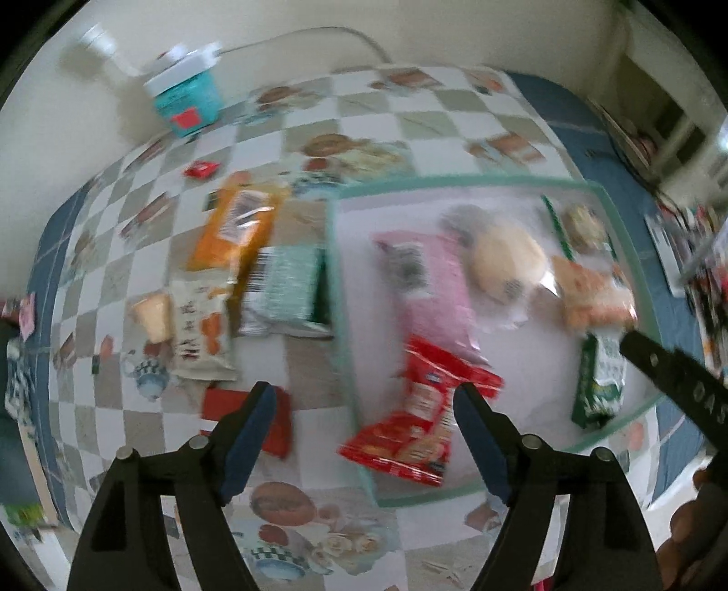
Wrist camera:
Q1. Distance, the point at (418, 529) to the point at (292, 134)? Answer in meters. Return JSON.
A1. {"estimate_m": 0.404}

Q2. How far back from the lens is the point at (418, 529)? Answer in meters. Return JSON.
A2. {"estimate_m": 0.157}

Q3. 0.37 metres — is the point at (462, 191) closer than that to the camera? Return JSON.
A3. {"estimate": true}

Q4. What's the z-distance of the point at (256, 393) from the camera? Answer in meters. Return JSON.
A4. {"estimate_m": 0.096}

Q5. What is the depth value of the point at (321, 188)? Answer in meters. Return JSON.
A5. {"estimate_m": 0.242}

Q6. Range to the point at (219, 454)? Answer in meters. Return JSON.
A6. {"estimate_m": 0.066}

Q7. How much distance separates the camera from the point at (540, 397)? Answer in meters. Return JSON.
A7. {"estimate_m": 0.176}

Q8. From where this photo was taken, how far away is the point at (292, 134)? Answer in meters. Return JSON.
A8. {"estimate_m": 0.271}

